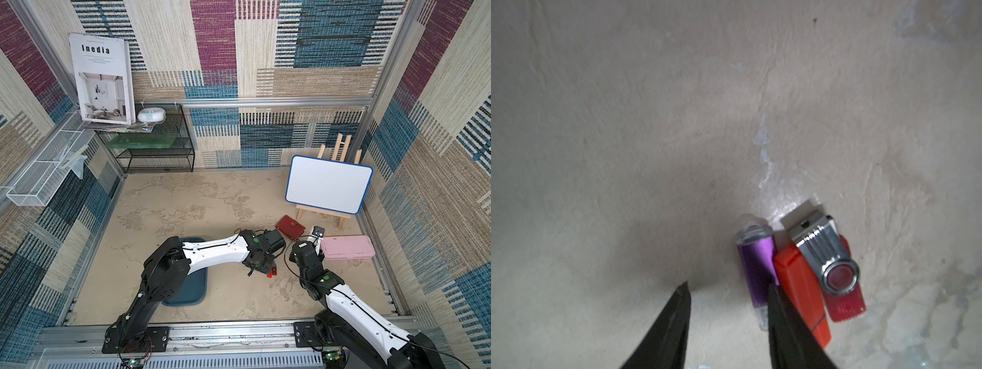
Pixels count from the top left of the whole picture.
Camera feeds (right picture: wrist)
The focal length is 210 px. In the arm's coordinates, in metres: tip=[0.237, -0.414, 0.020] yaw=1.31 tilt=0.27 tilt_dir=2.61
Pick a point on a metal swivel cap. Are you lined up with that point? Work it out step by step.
Metal swivel cap: pixel (836, 265)
Going straight down, the gripper lands at: (732, 296)
Gap right in the image ≈ 0.046 m
Gap up in the image ≈ 0.015 m
Image right, in the arm's axes = (cos(yaw), sin(yaw)) = (cos(1.31), sin(1.31)) = (0.258, 0.966)
Image up, in the arm's axes = (-sin(yaw), cos(yaw)) = (-0.966, 0.258)
Move = gap right × image right + gap up × image up = 0.046 × (0.258, 0.966) + 0.015 × (-0.966, 0.258) = (-0.003, 0.048) m
Target = tip + move = (0.237, -0.414) + (-0.003, 0.048) = (0.234, -0.366) m
Length of the move = √((-0.003)² + 0.048²) = 0.048 m
Lined up (within 0.02 m)? 0.048 ≥ 0.02, so no
